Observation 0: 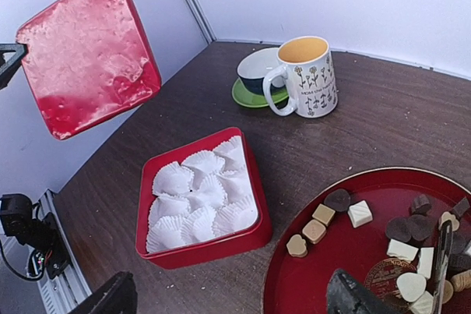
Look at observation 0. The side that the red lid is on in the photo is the left.
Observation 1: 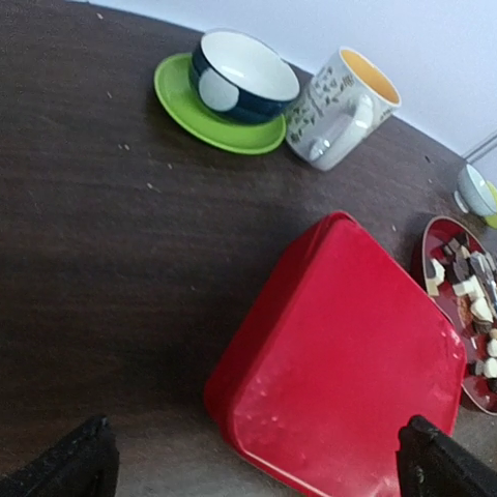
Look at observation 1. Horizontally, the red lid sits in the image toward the right.
